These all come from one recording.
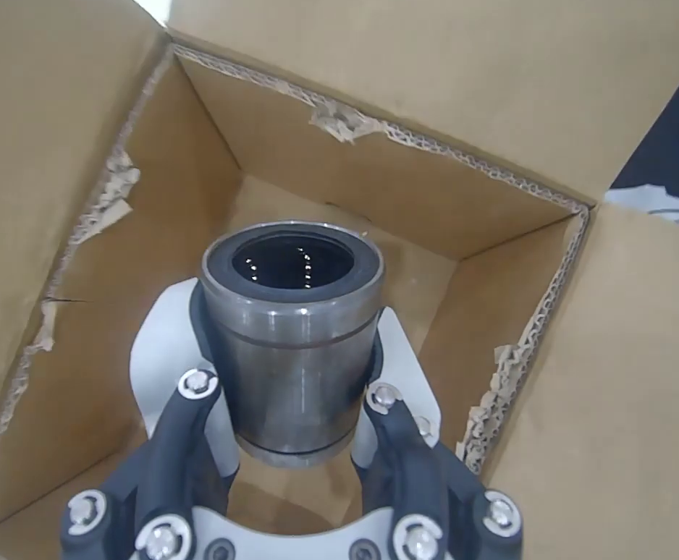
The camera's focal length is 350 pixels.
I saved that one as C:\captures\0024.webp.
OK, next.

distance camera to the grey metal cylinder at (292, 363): 88 mm
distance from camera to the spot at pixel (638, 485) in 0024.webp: 125 mm
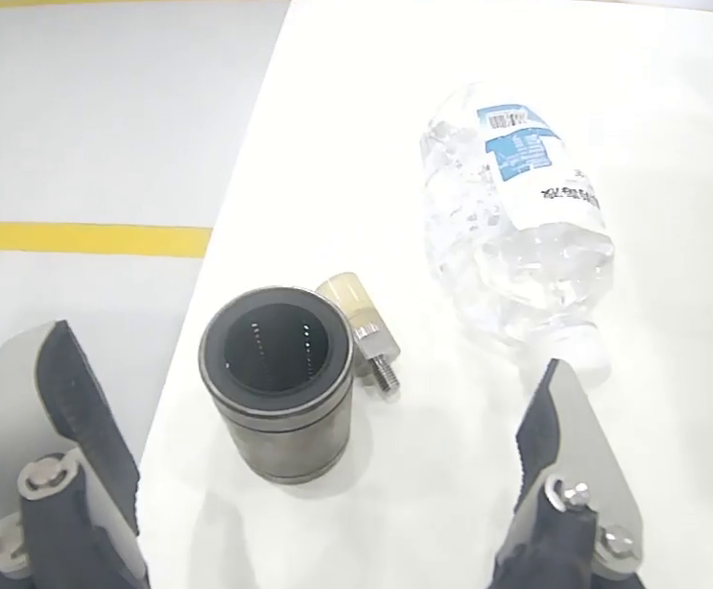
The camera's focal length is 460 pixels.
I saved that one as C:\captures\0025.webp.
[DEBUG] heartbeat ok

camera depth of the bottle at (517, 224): 216 mm
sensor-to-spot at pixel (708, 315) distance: 253 mm
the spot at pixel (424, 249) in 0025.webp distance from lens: 275 mm
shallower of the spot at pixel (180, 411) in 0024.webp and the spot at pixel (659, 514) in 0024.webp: The spot at pixel (180, 411) in 0024.webp
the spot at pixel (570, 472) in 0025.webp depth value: 89 mm
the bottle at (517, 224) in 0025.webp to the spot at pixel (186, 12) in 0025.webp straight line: 2214 mm
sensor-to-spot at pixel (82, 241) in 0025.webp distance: 1112 mm
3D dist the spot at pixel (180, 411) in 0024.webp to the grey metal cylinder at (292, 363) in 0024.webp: 30 mm
